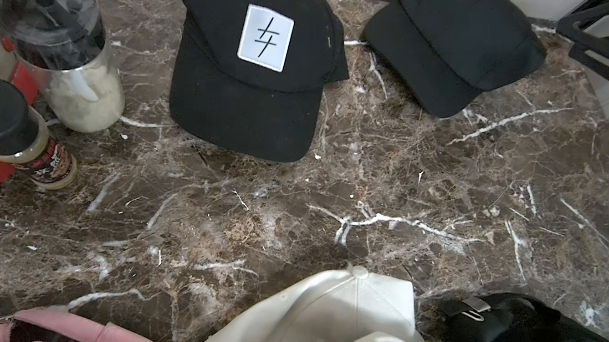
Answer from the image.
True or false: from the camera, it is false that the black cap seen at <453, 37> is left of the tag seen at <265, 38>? true
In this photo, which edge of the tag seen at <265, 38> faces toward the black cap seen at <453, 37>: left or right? right
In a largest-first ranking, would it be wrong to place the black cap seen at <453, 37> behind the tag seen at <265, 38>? yes
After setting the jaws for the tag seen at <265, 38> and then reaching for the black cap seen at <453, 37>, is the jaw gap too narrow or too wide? too narrow
